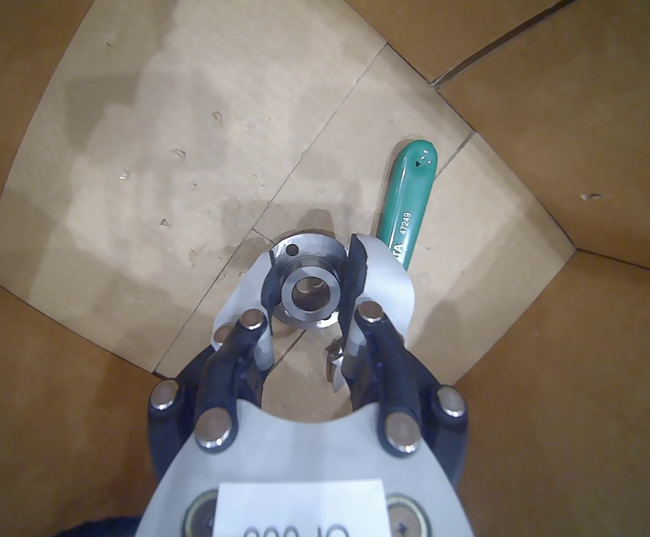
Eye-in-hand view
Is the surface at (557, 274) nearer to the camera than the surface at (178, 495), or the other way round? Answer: The surface at (178, 495)
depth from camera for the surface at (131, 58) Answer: ~3 inches
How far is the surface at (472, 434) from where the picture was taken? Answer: ~6 inches
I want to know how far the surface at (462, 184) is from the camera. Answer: ~5 inches
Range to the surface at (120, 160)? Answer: ~4 inches
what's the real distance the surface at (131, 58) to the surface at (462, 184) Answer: ~6 inches
